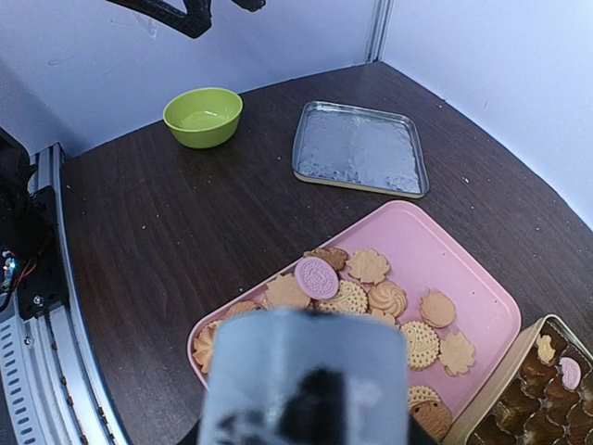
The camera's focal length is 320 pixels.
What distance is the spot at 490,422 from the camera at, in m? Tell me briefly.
The spot at 490,422 appears at a camera distance of 0.187 m.

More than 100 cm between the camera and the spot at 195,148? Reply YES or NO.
NO

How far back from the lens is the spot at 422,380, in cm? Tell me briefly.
Looking through the camera, the spot at 422,380 is about 25.1 cm away.

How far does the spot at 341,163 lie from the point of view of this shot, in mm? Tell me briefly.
The spot at 341,163 lies at roughly 421 mm from the camera.

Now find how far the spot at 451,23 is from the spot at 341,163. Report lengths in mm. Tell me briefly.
Measured in 3D, the distance from the spot at 341,163 to the spot at 451,23 is 416 mm.

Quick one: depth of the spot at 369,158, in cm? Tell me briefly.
The distance between the lens and the spot at 369,158 is 43.2 cm.

